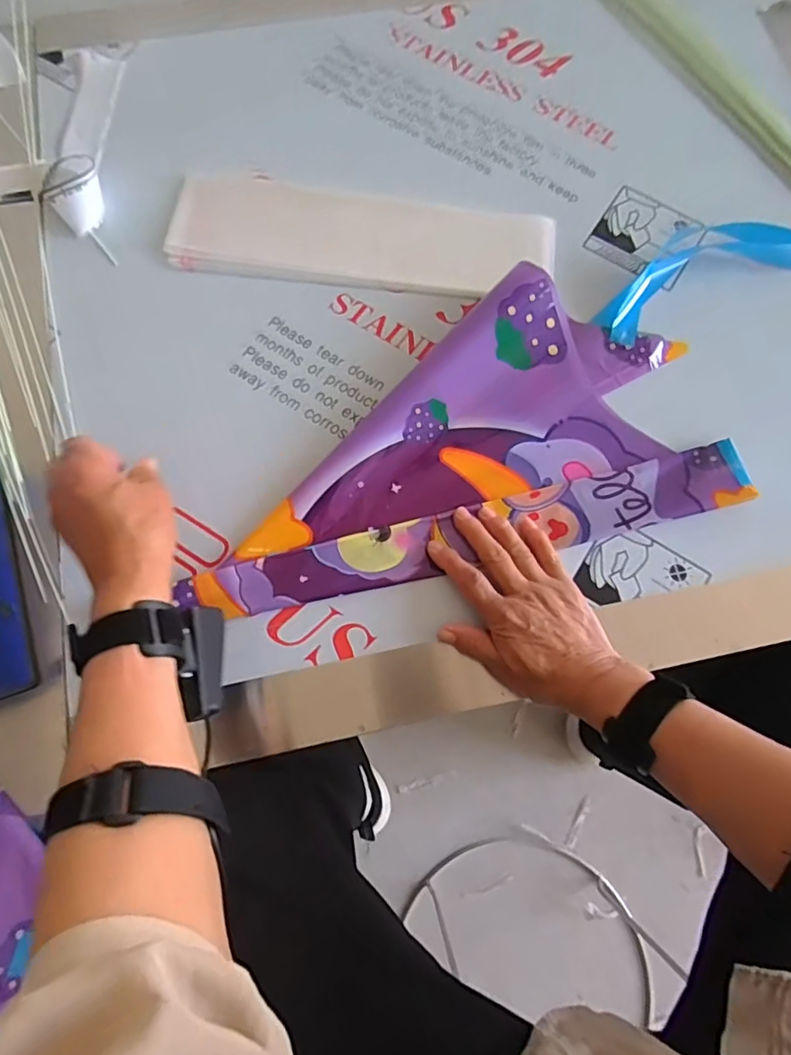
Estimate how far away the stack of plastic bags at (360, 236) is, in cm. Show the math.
Edge pixels: (170, 219), (555, 259)
Physical span ≈ 36.8 cm
Span in pixels = √((555 − 170)² + (259 − 219)²) = 387 px
Focal length ≈ 560 px
Depth = focal length × physical span ÷ span in pixels = 560 × 36.8 ÷ 387 = 53.3 cm
